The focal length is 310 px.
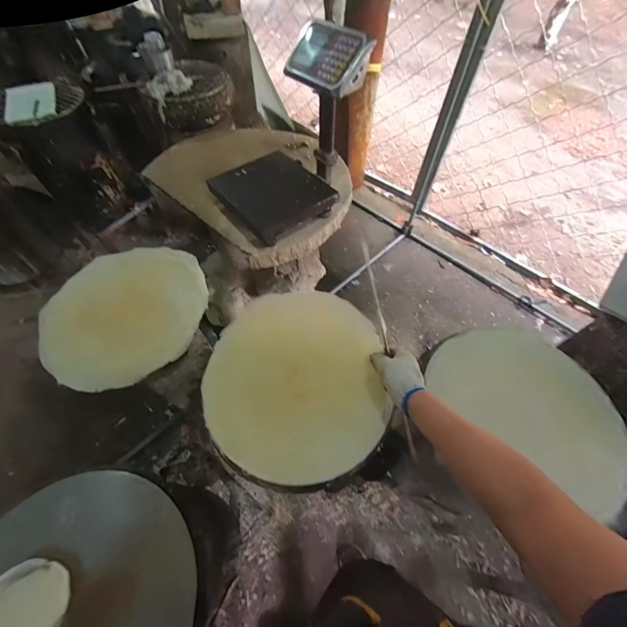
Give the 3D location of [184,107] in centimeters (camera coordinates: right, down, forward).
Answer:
(-57.2, -91.6, 136.7)

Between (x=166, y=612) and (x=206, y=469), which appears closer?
(x=166, y=612)

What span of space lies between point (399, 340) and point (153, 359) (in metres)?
1.27

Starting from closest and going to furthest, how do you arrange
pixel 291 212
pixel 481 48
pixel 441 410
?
pixel 441 410, pixel 291 212, pixel 481 48

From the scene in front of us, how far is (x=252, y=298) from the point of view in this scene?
1441 mm

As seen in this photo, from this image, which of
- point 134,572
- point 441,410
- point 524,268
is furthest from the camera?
point 524,268

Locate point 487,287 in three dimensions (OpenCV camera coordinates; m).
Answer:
(1.051, -0.154, 1.851)

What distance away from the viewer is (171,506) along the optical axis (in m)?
0.55

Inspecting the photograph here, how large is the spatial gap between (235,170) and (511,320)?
1645 mm

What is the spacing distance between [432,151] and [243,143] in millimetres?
1266

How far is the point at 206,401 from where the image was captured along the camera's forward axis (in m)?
0.63

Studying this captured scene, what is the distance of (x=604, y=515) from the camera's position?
1.671ft

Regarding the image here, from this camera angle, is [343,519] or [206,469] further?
[343,519]

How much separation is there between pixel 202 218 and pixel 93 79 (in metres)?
1.42

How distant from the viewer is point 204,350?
91.1 cm

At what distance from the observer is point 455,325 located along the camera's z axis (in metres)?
1.68

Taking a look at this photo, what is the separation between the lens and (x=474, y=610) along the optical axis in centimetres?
107.1

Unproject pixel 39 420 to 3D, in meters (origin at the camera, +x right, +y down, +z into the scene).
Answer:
(-1.263, 0.494, 1.413)

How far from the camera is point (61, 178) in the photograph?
1.61 m

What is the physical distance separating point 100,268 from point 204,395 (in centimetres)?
51.2

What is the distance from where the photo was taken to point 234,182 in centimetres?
105.4

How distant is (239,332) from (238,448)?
25.3 centimetres
